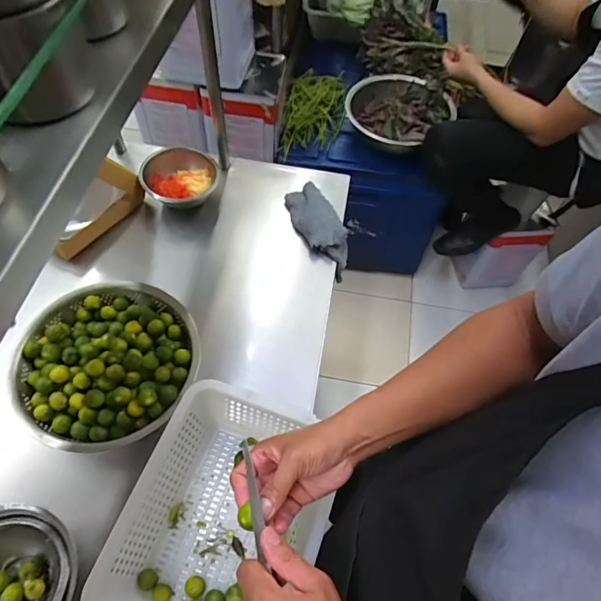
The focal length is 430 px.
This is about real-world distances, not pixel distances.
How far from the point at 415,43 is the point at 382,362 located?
3.883 ft

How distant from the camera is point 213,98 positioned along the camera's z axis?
0.851 metres

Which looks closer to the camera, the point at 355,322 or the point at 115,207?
the point at 115,207

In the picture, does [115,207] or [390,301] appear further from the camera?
[390,301]

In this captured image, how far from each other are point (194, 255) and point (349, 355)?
1.153 meters

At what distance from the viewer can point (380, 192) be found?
4.952 ft

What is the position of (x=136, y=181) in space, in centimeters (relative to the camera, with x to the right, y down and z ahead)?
(-32.4, -23.2, 86.0)

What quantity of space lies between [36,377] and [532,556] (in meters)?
0.643

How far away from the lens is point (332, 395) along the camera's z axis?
1.628 m

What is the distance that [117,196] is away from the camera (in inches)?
33.40

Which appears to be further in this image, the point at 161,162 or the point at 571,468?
the point at 161,162

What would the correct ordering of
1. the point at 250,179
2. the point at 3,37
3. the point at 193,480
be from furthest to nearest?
the point at 250,179, the point at 193,480, the point at 3,37

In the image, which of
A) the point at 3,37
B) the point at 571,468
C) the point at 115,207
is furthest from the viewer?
the point at 115,207

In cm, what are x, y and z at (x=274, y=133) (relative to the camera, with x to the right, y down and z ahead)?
(-8.7, -54.2, 145.5)

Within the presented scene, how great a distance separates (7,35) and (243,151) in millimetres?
1196

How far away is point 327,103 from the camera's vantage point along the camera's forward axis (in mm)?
1568

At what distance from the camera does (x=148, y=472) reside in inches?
21.55

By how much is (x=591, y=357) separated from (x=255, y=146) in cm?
137.4

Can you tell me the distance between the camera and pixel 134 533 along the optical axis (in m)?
0.523

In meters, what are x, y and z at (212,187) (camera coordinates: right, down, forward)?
(-0.176, -0.220, 0.866)

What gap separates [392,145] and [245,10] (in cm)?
57.4

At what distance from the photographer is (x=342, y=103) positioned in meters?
1.592

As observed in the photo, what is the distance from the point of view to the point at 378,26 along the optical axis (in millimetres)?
1623
